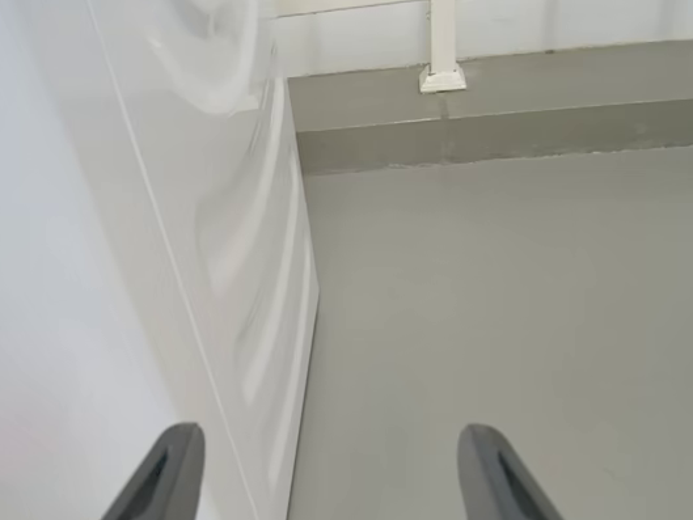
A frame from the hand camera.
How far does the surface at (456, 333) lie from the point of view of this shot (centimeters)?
Roughly 73.3 cm.
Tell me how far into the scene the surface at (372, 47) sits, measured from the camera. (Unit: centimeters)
It's roughly 119.4 cm from the lens.
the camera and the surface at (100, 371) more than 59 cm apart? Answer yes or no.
No
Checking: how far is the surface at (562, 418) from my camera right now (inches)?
Maybe 24.0 in.
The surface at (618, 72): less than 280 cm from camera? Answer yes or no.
Yes
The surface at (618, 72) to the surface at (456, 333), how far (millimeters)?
I get 616 mm.
